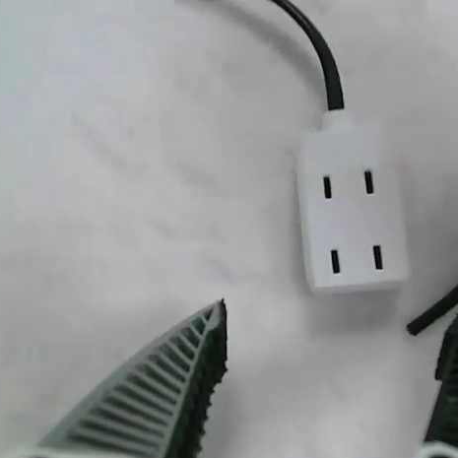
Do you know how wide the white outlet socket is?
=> Roughly 33 mm
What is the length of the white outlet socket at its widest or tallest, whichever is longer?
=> Roughly 62 mm
